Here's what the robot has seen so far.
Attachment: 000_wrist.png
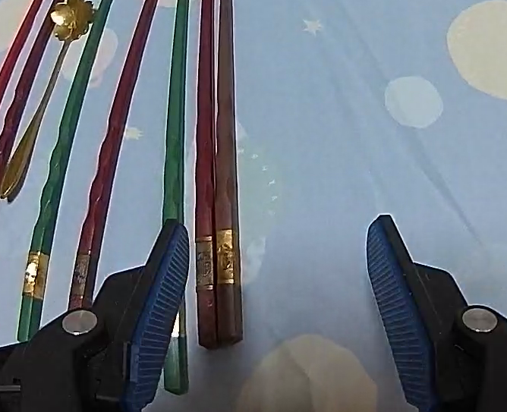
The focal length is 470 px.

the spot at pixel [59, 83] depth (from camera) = 8.7 inches.
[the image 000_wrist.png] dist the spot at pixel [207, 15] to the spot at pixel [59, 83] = 3.3 inches.
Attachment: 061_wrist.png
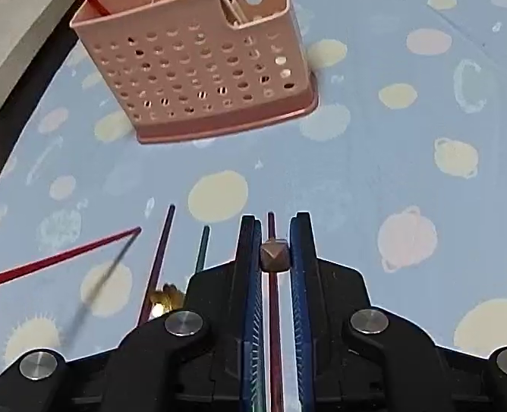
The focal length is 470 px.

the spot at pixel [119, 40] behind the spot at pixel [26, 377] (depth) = 11.8 inches.
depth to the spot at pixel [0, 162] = 23.6 inches.
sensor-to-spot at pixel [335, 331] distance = 3.2 inches.
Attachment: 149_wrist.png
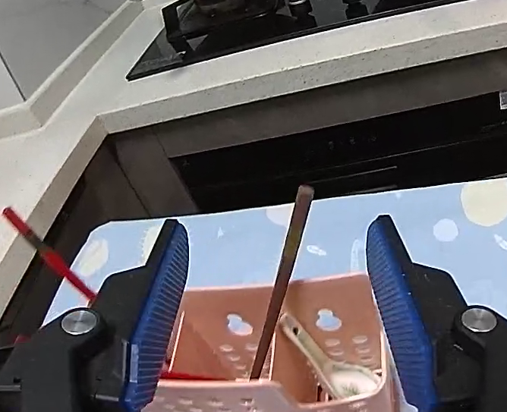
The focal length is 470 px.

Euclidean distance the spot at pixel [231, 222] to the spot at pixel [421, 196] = 7.7 inches.
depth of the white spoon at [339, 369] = 12.6 inches.
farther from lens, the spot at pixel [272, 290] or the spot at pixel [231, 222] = The spot at pixel [231, 222].
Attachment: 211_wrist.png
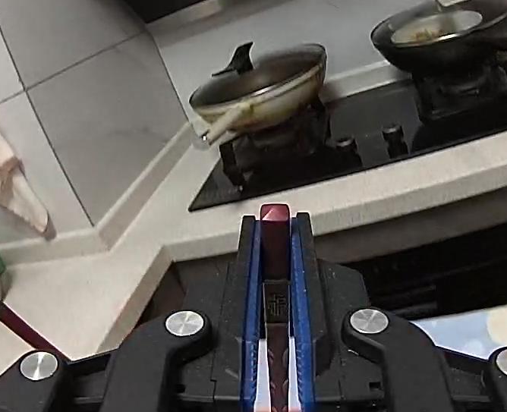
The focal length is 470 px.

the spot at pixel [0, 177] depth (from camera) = 33.3 inches.
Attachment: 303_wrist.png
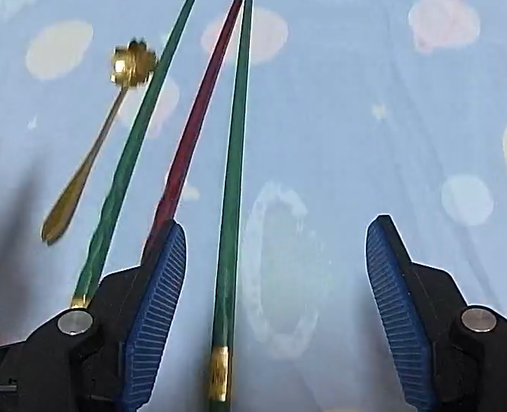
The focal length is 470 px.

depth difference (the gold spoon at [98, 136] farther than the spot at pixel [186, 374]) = 2.3 inches.
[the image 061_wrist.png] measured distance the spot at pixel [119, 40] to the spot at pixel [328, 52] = 8.5 inches.
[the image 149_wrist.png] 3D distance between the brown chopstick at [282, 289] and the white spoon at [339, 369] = 4.3 inches.
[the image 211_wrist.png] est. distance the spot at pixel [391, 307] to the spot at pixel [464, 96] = 17.6 inches.
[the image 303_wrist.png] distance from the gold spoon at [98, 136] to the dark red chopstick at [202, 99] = 2.2 inches.
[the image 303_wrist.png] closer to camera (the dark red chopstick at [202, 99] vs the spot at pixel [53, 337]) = The spot at pixel [53, 337].
